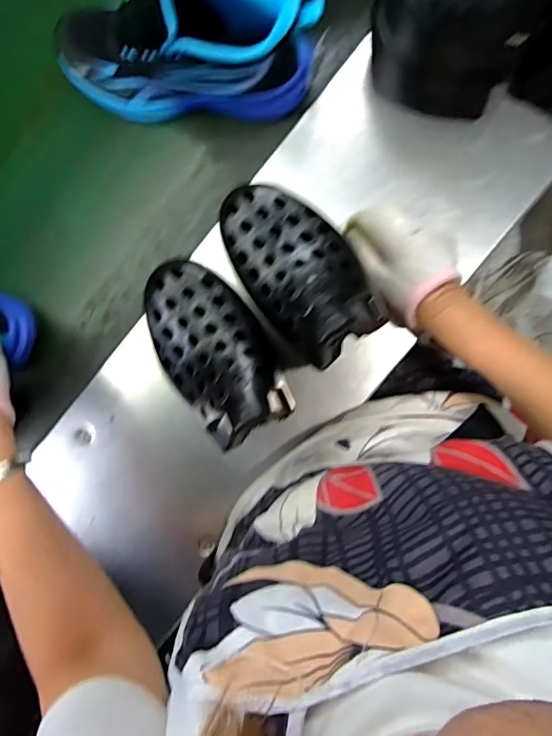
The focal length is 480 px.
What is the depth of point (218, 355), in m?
0.327
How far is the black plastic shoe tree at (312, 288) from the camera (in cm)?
34.2
